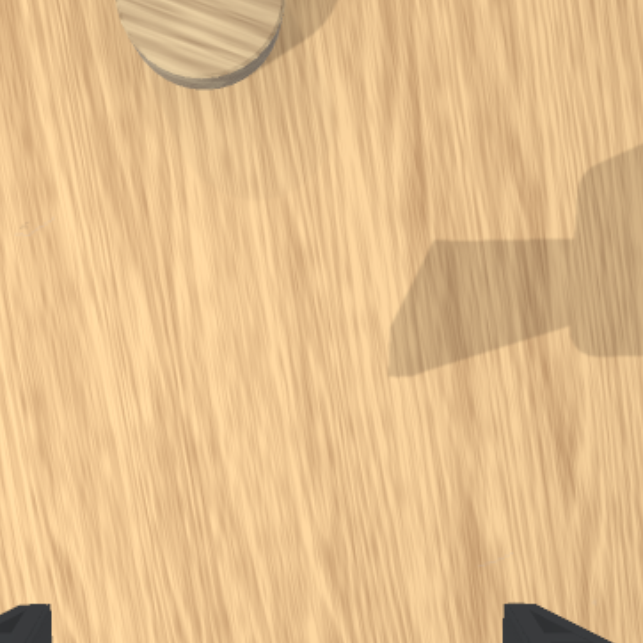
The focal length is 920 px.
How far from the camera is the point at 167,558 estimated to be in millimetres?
251

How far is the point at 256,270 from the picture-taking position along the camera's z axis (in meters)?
0.244

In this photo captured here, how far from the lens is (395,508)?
25.5cm

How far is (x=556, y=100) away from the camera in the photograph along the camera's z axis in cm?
24.6

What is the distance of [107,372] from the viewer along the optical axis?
244mm

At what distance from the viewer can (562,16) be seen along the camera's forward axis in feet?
0.799

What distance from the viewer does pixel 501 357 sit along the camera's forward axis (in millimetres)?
253

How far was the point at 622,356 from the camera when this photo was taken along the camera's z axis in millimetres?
255

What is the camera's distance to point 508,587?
10.24 inches
